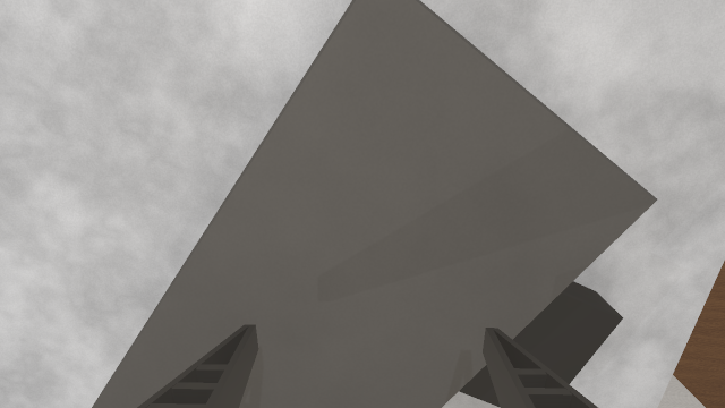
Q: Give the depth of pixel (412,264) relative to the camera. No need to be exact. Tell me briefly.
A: It's about 118 mm away.
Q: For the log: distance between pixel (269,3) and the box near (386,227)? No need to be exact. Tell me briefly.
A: The distance is about 104 mm.
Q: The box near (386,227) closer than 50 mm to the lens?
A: No.
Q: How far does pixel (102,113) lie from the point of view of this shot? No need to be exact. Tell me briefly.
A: The camera is 168 mm from pixel (102,113).
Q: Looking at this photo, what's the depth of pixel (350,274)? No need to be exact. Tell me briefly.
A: 120 mm from the camera.
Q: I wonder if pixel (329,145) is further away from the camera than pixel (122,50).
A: No.
